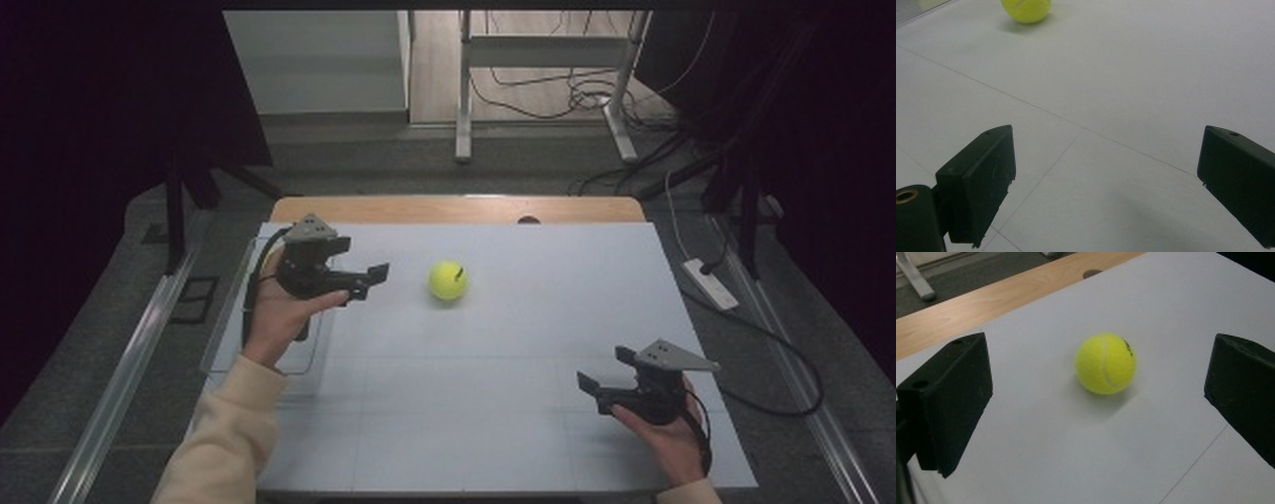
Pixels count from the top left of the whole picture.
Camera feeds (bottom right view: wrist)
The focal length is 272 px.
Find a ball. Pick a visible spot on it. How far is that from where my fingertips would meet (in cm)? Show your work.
Where the fingertips would meet: at (1093, 360), depth ≈ 10.8 cm
Ball: at (1105, 363), depth ≈ 26.7 cm
Forward = object depth - fingertip depth = 26.7 - 10.8 = 15.9 cm
Right of the fingertips ≈ 1.9 cm
Down from the fingertips ≈ -0.3 cm
Straight-line distance = √(forward² + right² + down²) = √(15.9² + 1.9² + (-0.3)²) = 16.0 cm
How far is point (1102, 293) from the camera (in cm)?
42.9
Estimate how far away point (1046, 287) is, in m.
0.466
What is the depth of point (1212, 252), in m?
0.561
